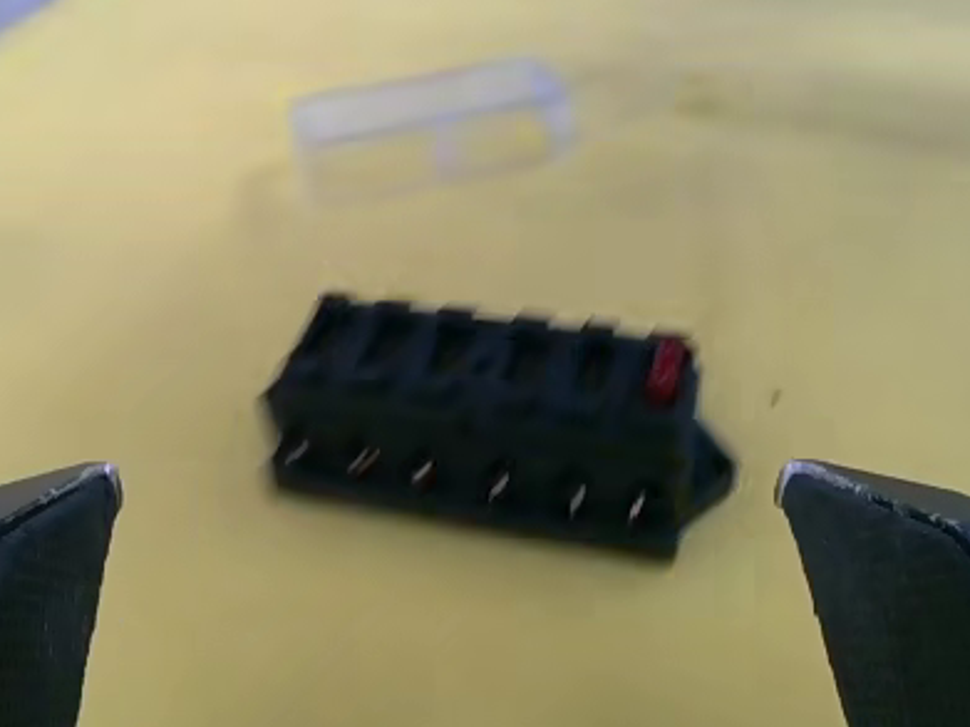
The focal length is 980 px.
* **the fuse box measured length:** 103 mm
* **the fuse box width across:** 49 mm
* **estimated depth of the fuse box:** 204 mm
